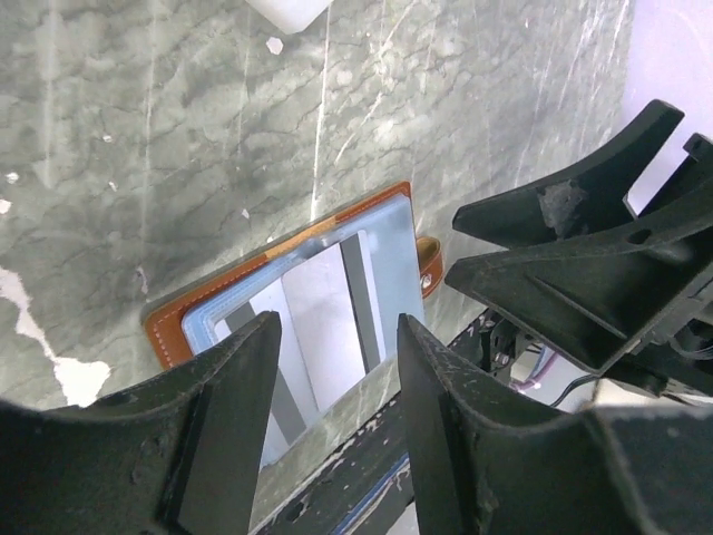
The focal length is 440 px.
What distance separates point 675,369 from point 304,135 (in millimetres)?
328

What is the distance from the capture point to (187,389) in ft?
0.270

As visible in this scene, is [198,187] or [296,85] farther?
[296,85]

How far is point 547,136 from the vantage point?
0.381 meters

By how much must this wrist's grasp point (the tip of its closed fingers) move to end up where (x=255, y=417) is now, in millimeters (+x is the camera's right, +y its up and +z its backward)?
(-28, -20, 34)

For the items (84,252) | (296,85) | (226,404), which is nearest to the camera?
(226,404)

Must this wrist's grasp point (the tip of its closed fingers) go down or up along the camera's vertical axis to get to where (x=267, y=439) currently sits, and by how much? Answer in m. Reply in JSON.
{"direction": "down", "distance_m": 0.062}

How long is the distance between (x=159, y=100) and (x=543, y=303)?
178 mm

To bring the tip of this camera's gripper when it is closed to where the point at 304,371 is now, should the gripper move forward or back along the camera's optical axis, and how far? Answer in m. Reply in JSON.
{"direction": "forward", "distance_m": 0.066}

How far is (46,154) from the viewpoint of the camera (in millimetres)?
130

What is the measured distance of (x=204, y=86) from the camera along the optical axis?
159 mm

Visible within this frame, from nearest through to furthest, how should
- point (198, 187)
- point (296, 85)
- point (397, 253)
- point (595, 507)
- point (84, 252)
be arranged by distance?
point (595, 507), point (84, 252), point (198, 187), point (296, 85), point (397, 253)

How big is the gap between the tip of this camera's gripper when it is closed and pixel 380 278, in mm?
92

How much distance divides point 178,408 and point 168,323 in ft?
0.338

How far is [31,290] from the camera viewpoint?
13.5 cm

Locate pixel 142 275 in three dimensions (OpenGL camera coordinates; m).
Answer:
(-0.078, -0.002, -0.159)

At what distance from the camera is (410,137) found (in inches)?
9.78

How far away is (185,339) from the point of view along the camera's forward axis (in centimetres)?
16.9

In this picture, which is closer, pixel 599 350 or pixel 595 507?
pixel 595 507

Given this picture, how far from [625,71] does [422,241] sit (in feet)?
1.326

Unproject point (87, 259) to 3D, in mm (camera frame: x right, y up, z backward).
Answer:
(-90, 4, -145)

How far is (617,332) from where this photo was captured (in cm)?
18.5

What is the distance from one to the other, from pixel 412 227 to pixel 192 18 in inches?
5.95

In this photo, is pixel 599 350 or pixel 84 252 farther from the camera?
pixel 599 350

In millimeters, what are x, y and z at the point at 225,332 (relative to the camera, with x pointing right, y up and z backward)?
(-53, -25, -177)

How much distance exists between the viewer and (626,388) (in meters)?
0.367

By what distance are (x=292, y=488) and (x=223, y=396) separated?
190 millimetres
